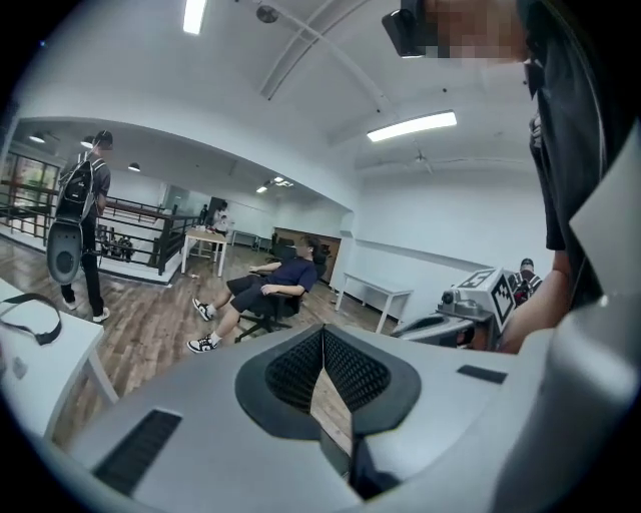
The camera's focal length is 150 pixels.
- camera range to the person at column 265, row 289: 1.18 meters
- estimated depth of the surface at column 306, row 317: 2.18 meters
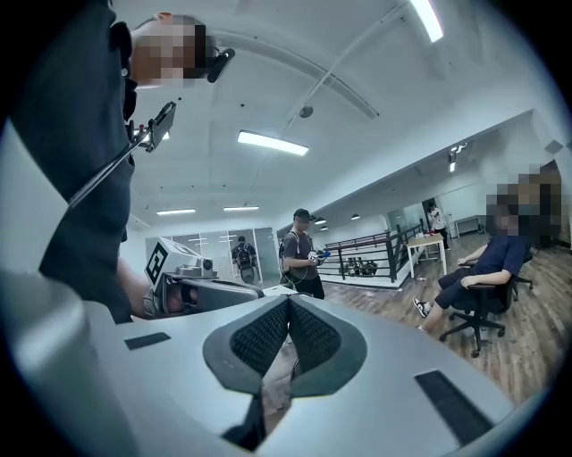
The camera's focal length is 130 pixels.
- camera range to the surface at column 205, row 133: 2.15 meters
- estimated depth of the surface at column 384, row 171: 2.10 meters
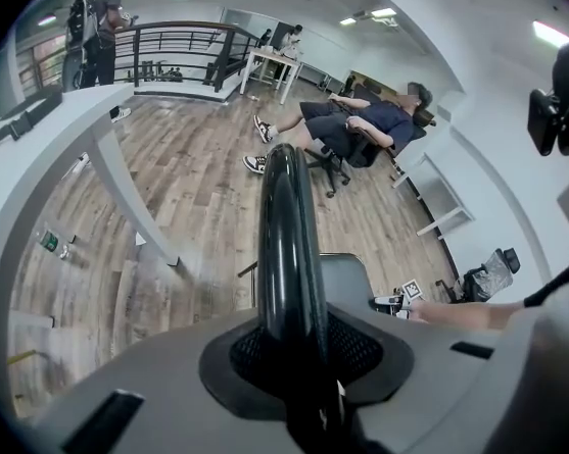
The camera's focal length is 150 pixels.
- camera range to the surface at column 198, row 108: 1.46 meters
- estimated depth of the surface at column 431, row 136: 1.94 meters
